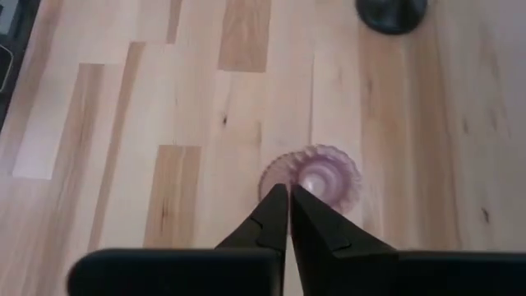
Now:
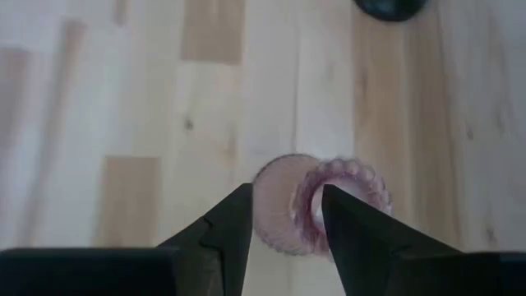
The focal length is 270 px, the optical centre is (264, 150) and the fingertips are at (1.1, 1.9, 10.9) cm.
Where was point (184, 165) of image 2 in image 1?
[220, 153]
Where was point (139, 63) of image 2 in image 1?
[185, 72]
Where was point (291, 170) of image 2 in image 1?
[307, 158]
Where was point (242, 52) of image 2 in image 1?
[267, 62]
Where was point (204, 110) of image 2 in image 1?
[236, 109]
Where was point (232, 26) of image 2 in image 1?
[259, 41]
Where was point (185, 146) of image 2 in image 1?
[221, 138]
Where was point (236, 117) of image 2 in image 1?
[262, 115]
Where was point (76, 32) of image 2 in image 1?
[138, 49]
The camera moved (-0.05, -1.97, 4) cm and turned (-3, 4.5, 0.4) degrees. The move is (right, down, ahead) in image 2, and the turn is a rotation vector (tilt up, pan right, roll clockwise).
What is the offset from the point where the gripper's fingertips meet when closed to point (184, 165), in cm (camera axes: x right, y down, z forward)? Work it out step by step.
In image 1: (220, 153)
Lens distortion: small
Corrected for the turn = (220, 153) rotated by (3, -4.5, -0.4) degrees = (198, 139)
Parallax in y = 139 − 165 = -26 px
Pixels from centre = 139 − 150 = -11 px
Depth = (focal length × move down − pixels from centre × move ahead) ÷ parallax = (270 × (-1.97) − (-11) × 4) ÷ (-26) = (-531.9 − (-44)) ÷ (-26) = -487.9 ÷ (-26) = 18.8 cm
Right of the camera = (x − centre x) × depth ÷ focal length = (184 − 264) × 18.8 ÷ 270 = -5.6 cm
Down from the camera = (y − centre y) × depth ÷ focal length = (165 − 150) × 18.8 ÷ 270 = 1.0 cm
Offset = (right, down, depth) − fingertips = (-5.6, 1.0, 18.8) − (1.1, 1.9, 10.9) = (-6.7, -0.9, 7.9) cm
Between the fingers? no
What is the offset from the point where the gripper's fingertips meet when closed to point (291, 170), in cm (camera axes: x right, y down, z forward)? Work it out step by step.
In image 1: (307, 158)
Lens distortion: small
Corrected for the turn = (307, 158) rotated by (3, -4.5, -0.4) degrees = (285, 144)
Parallax in y = 144 − 170 = -26 px
Pixels from centre = 144 − 150 = -6 px
Depth = (focal length × move down − pixels from centre × move ahead) ÷ parallax = (270 × (-1.97) − (-6) × 4) ÷ (-26) = (-531.9 − (-24)) ÷ (-26) = -507.9 ÷ (-26) = 19.5 cm
Right of the camera = (x − centre x) × depth ÷ focal length = (291 − 264) × 19.5 ÷ 270 = 1.9 cm
Down from the camera = (y − centre y) × depth ÷ focal length = (170 − 150) × 19.5 ÷ 270 = 1.4 cm
Offset = (right, down, depth) − fingertips = (1.9, 1.4, 19.5) − (1.1, 1.9, 10.9) = (0.8, -0.5, 8.6) cm
Between the fingers? no
